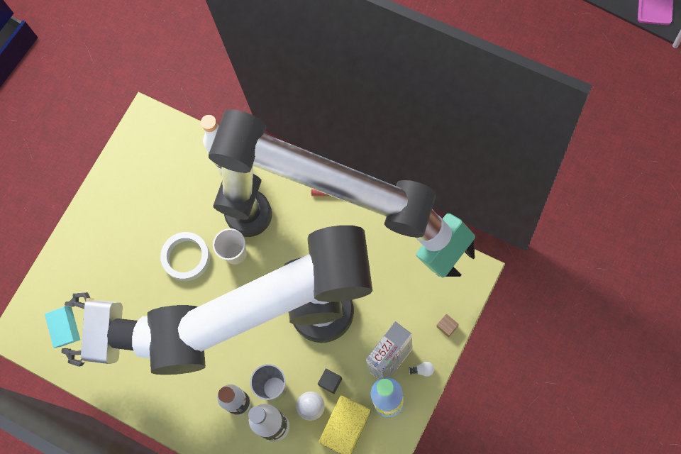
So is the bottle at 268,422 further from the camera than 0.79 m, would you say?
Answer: Yes
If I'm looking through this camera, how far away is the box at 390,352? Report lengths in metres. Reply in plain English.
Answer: Roughly 1.82 m from the viewpoint.
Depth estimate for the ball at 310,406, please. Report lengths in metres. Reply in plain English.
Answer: Somewhere near 1.92 m.
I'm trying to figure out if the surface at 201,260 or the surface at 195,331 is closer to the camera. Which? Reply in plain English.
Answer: The surface at 195,331 is closer.
